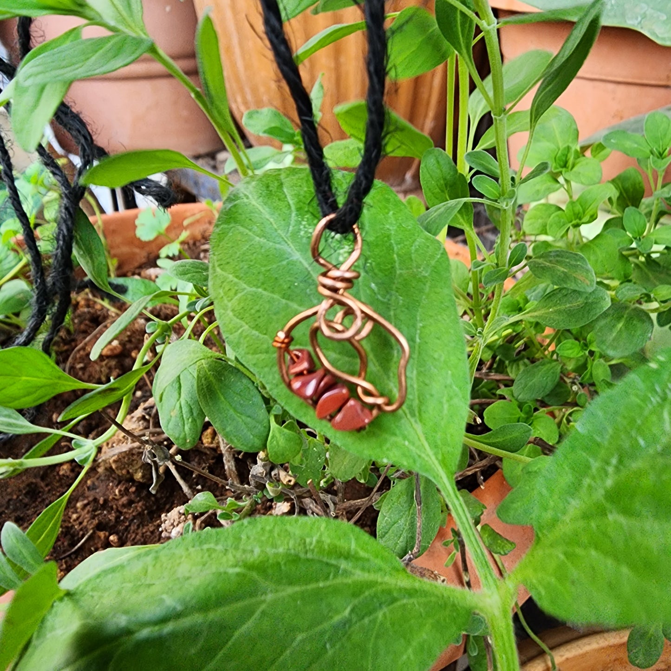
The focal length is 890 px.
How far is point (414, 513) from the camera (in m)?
0.24
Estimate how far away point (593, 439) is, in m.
0.18
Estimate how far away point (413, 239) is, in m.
0.20
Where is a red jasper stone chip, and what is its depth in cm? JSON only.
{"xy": [352, 417], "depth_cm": 19.1}
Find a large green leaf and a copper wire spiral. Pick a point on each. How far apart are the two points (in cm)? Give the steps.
Large green leaf: pixel (387, 283), depth: about 20.2 cm
Copper wire spiral: pixel (339, 331), depth: about 19.3 cm
Gap across the image: about 1.5 cm
Depth gap = 20.2 - 19.3 = 0.9 cm
Distance = sqrt(gap across the image^2 + depth gap^2) = sqrt(1.5^2 + 0.9^2) = 1.7 cm
